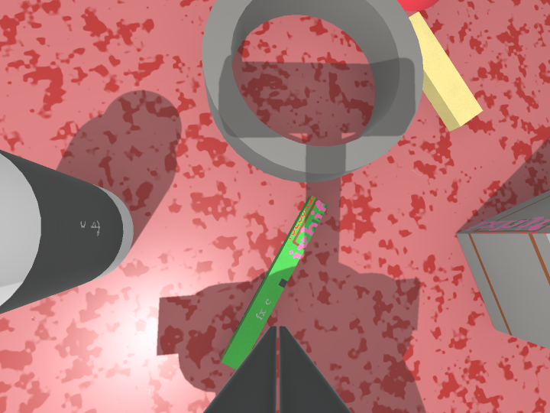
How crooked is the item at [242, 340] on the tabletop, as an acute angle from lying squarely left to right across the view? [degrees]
~61 degrees
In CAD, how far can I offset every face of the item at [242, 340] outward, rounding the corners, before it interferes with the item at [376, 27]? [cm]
~0.7 centimeters
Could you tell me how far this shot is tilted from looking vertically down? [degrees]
~10 degrees
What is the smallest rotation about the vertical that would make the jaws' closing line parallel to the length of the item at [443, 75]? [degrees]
~56 degrees
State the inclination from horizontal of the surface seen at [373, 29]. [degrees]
~90 degrees
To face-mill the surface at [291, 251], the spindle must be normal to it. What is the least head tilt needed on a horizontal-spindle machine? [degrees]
~90 degrees
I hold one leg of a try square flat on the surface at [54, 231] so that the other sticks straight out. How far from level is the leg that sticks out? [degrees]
~0 degrees
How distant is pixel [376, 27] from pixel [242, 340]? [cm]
~15.7 centimeters
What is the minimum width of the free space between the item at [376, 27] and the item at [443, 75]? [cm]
~0.6 centimeters
